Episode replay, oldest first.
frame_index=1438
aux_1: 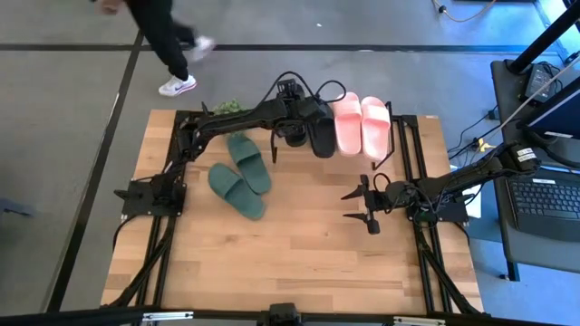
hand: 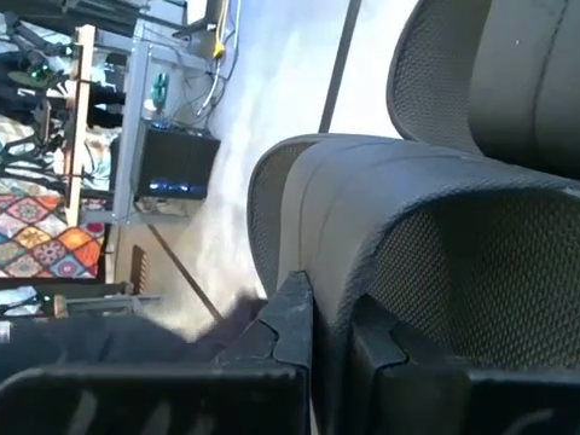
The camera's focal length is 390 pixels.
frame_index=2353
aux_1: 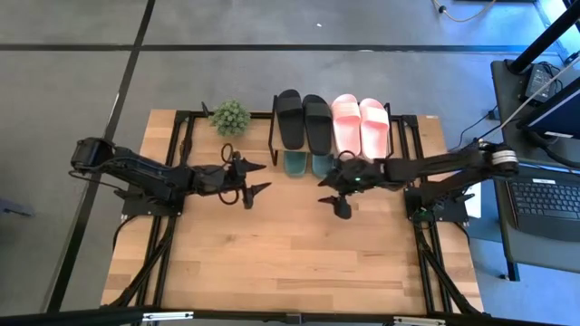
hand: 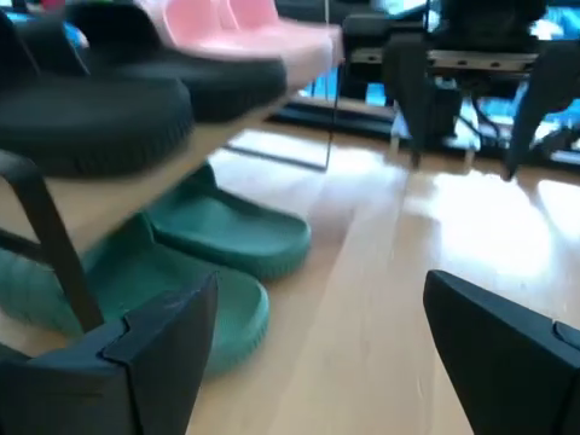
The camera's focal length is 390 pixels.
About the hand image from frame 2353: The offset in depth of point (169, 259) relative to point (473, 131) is -0.28m.
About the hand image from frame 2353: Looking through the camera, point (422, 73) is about 0.27m away.
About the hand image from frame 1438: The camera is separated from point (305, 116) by 1.95m.
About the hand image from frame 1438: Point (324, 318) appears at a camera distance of 0.09m.
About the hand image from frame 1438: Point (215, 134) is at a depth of 2.75m.
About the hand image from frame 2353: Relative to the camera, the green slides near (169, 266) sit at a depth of 0.32m.
